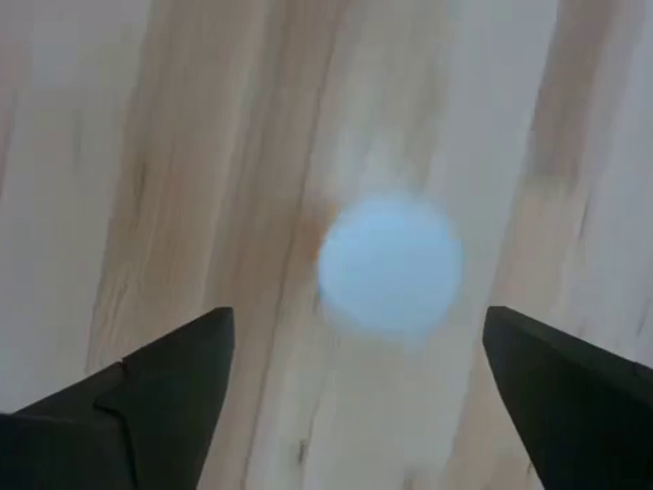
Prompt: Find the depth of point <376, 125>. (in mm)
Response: 198 millimetres

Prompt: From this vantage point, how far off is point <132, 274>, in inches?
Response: 7.4 inches

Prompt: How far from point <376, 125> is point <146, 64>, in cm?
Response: 10.1 centimetres

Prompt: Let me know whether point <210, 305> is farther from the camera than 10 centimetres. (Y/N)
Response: Y

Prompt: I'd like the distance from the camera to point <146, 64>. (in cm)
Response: 18.2 centimetres

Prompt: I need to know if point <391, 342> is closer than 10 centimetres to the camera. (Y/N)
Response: N

